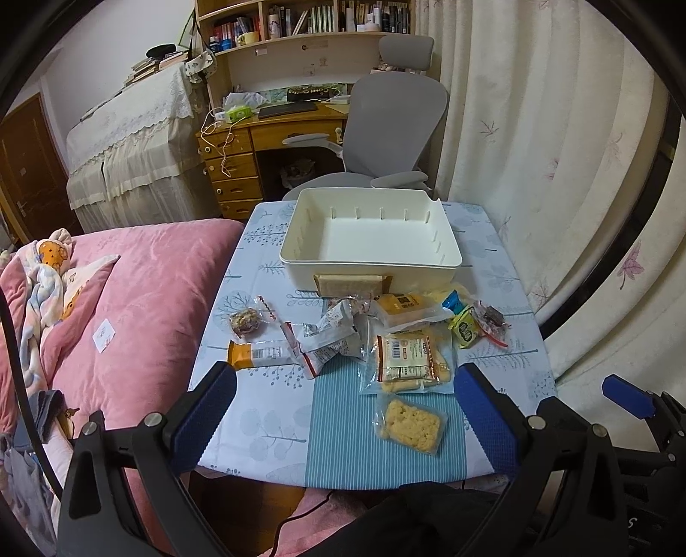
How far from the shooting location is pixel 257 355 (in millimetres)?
389

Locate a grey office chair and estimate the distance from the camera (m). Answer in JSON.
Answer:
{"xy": [386, 124], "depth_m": 0.862}

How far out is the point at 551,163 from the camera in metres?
0.314

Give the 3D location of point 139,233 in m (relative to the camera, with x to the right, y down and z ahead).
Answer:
(-0.856, -0.243, 0.864)

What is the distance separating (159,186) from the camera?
123.3 cm

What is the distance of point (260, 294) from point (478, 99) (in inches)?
25.68

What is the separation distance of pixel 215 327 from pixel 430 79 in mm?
1010

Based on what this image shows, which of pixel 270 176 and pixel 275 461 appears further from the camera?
pixel 270 176

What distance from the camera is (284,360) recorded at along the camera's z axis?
39.3 centimetres

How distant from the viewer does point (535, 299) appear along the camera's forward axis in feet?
1.391

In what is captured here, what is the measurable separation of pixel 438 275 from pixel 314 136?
2.977 ft

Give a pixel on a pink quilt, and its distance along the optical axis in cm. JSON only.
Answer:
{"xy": [154, 291], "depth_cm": 66.4}

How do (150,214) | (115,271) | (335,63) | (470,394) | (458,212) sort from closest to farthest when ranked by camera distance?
(470,394)
(458,212)
(115,271)
(335,63)
(150,214)

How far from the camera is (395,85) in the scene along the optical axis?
77.4cm

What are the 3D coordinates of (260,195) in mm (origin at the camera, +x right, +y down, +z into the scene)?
(-476, -554, 1425)

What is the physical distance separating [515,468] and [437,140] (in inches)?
36.97

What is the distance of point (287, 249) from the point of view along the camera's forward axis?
18.34 inches

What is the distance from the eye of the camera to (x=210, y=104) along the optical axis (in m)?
1.151

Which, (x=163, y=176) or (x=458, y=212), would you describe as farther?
(x=163, y=176)
